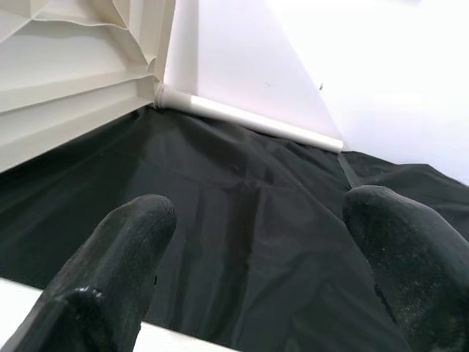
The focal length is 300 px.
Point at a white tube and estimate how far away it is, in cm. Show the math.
Location: (168, 98)
Edges: (156, 94), (338, 152)
Size in the image = sqrt((338 - 156)**2 + (152 - 94)**2) = 191 px
Actual size ~ 36.0 cm
Distance from the camera = focal length * actual size / size in the image = 300 * 36.0 / 191 = 56.5 cm
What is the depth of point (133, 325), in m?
0.071
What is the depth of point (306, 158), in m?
0.475
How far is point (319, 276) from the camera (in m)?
0.238
